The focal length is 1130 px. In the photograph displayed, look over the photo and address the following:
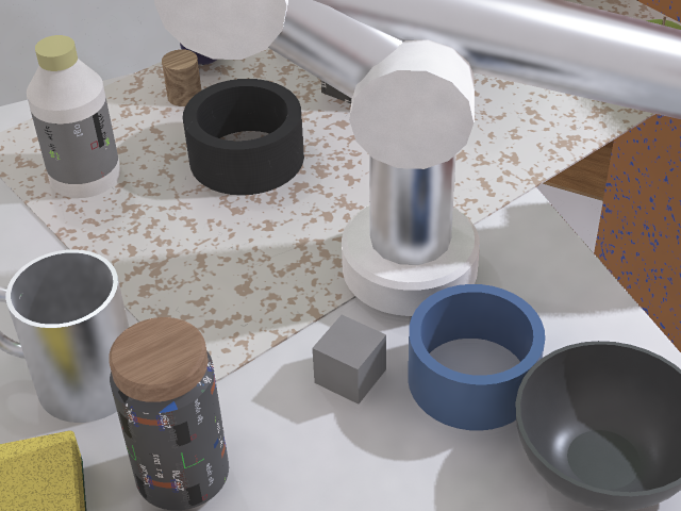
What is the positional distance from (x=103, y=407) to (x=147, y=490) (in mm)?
86

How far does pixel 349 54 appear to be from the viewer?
2.317 ft

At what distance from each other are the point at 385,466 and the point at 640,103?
0.302 m

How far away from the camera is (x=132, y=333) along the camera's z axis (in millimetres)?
666

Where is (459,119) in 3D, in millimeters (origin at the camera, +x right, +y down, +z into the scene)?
(75, -86, 716)

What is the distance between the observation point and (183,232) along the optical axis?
2.984 ft

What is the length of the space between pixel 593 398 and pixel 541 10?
0.261m

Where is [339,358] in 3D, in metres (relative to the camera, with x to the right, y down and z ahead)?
(0.000, 0.069, 0.763)

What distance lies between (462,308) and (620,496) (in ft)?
0.624

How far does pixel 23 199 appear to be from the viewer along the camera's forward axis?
944mm

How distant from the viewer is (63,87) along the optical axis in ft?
2.885

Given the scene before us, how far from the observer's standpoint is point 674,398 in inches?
28.96

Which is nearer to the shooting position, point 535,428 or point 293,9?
point 293,9

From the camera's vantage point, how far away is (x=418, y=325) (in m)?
0.767

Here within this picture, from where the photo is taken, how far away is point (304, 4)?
69.1 centimetres

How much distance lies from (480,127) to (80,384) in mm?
435

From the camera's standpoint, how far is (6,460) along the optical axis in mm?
717

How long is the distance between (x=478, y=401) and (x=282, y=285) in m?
0.196

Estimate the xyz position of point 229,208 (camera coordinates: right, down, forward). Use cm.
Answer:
(-9.1, -3.9, 93.0)
